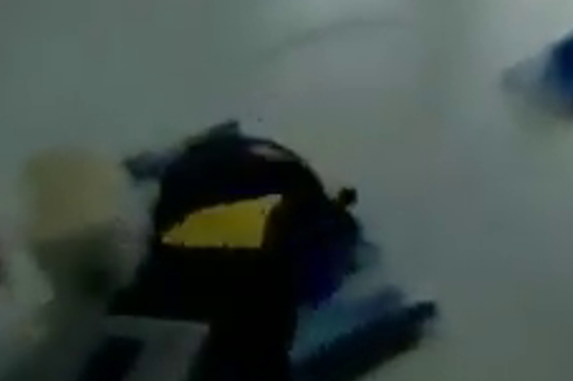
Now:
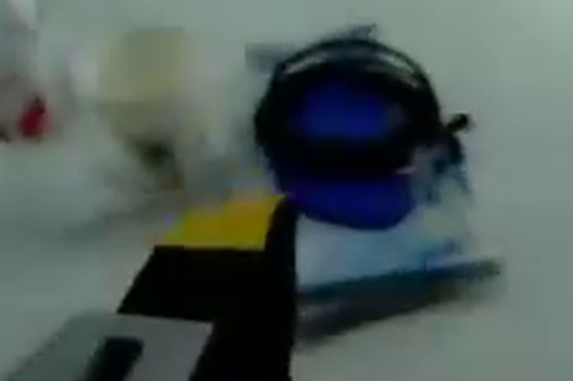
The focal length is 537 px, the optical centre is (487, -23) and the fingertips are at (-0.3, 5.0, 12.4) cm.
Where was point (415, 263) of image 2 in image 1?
[355, 323]
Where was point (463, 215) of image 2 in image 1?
[380, 277]
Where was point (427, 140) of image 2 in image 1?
[329, 218]
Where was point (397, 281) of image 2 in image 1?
[346, 342]
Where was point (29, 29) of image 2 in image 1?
out of view
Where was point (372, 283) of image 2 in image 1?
[326, 351]
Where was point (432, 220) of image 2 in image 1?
[356, 287]
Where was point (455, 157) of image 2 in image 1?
[353, 229]
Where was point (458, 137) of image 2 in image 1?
[349, 211]
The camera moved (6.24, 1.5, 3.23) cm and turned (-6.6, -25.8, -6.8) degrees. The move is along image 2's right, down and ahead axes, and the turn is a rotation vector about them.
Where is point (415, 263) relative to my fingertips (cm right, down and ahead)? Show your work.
Same point in image 1: (355, 323)
Lens distortion: too large to triangulate
Depth by eye ≈ 21.6 cm
Right of the camera ≈ -3.3 cm
Down from the camera ≈ 12.9 cm
From the fingertips = (right, down, depth) - fingertips = (-3.3, 12.9, 21.6) - (-0.3, 5.0, 12.4) = (-3.0, 7.9, 9.2) cm
Between the fingers? no
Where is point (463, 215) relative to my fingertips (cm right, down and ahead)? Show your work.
Same point in image 1: (380, 277)
Lens distortion: too large to triangulate
Depth by eye ≈ 24.7 cm
Right of the camera ≈ -1.2 cm
Down from the camera ≈ 11.8 cm
From the fingertips = (right, down, depth) - fingertips = (-1.2, 11.8, 24.7) - (-0.3, 5.0, 12.4) = (-0.9, 6.8, 12.3) cm
Between the fingers? no
